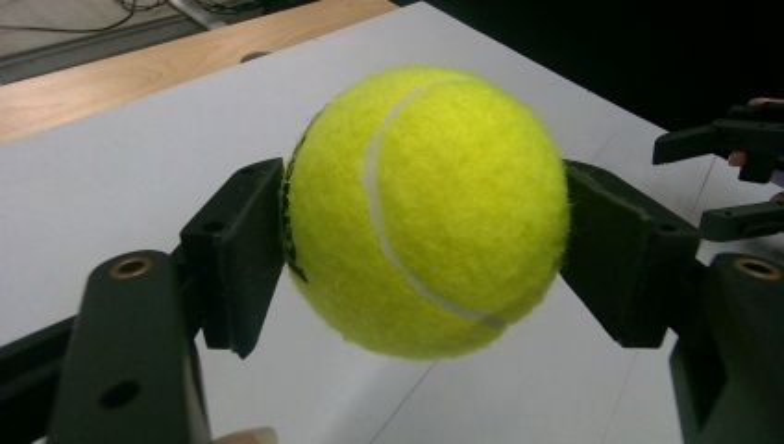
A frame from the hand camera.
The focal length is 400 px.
depth reading for the tennis ball: 8 cm.
the tennis ball width: 6 cm.
